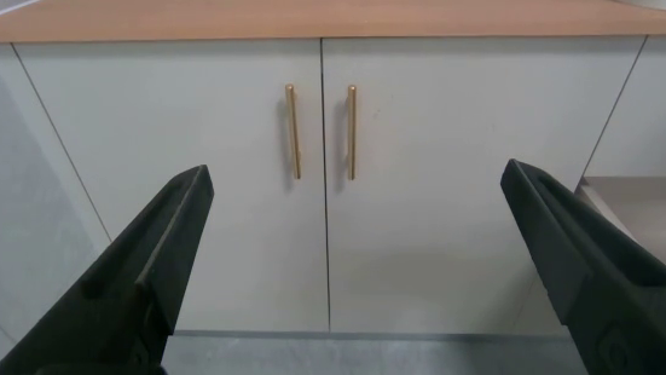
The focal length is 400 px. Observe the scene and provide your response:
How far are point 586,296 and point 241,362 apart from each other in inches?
39.42

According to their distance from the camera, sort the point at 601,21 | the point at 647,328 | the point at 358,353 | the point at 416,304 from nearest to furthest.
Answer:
1. the point at 647,328
2. the point at 601,21
3. the point at 416,304
4. the point at 358,353

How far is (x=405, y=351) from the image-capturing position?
0.966m

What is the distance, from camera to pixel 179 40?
496mm

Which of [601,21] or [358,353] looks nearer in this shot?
[601,21]

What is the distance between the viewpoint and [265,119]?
565 millimetres

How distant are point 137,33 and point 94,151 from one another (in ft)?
0.728

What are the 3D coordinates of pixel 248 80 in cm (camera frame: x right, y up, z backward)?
(-11.5, 14.4, -53.0)

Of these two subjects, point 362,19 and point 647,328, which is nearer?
point 647,328

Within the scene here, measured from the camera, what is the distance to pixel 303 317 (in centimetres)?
86.6

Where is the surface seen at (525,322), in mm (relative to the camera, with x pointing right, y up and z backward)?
(420, -296, -846)

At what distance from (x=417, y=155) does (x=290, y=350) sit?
637mm

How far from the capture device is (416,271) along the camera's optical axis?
2.504ft

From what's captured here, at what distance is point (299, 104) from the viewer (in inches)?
21.74

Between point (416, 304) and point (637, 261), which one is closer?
point (637, 261)

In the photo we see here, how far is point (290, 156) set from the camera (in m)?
0.603

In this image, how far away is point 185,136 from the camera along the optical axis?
0.584m

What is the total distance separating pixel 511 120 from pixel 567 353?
720 millimetres

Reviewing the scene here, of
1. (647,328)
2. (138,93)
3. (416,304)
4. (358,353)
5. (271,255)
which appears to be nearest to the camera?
(647,328)

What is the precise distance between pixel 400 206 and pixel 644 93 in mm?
381

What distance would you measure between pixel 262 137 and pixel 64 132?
0.303 meters

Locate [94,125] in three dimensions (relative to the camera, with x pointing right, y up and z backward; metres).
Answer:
(-0.356, 0.093, -0.576)

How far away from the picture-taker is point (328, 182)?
63.5cm
